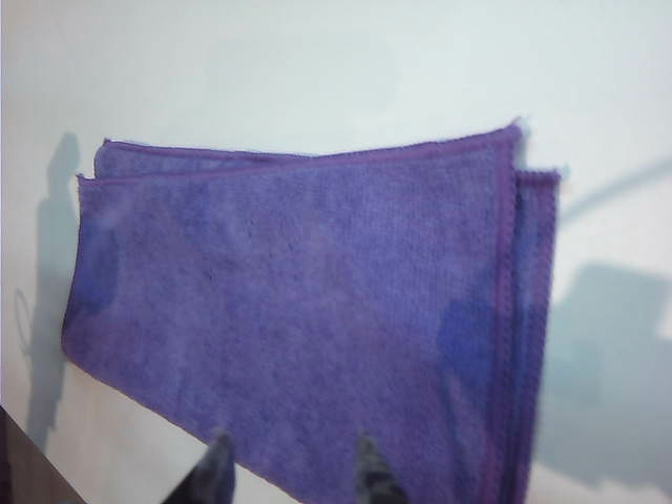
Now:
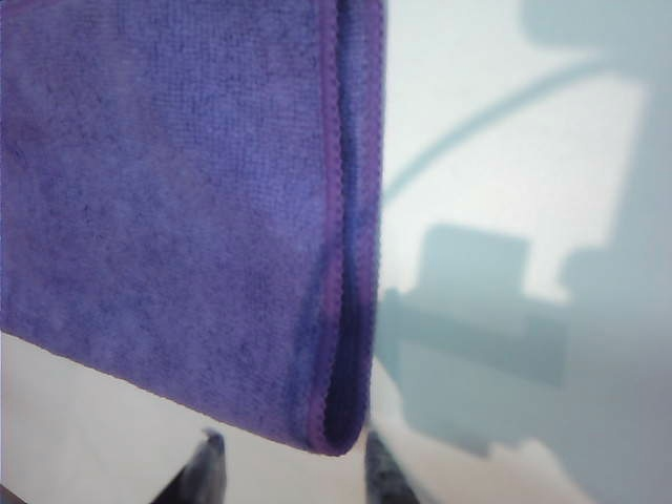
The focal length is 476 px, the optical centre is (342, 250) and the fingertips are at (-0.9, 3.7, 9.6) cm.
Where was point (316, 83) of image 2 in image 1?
[491, 265]
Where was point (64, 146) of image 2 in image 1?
[252, 277]
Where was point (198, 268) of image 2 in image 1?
[360, 398]
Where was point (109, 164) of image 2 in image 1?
[289, 296]
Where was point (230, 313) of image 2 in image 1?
[387, 445]
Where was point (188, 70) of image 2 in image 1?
[374, 239]
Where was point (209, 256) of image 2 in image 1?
[371, 389]
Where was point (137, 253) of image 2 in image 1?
[302, 373]
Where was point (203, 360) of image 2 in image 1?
[356, 484]
